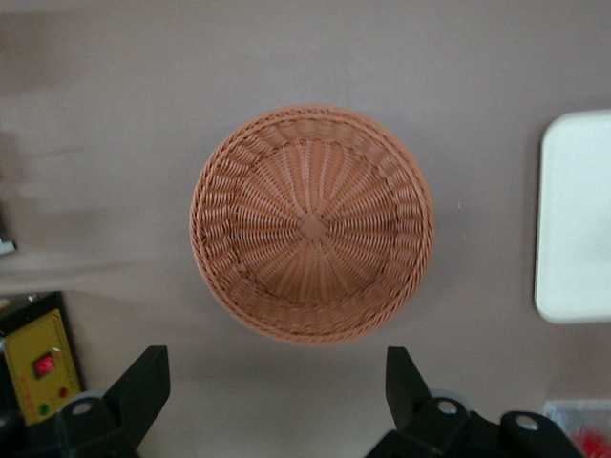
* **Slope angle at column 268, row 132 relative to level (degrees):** 56 deg
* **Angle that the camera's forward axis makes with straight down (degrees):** 12 deg
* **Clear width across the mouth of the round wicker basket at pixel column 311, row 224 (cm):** 27 cm
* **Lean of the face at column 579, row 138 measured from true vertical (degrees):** 90 deg
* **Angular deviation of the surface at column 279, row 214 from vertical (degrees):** 88 deg
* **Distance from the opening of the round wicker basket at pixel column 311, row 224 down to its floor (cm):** 5 cm
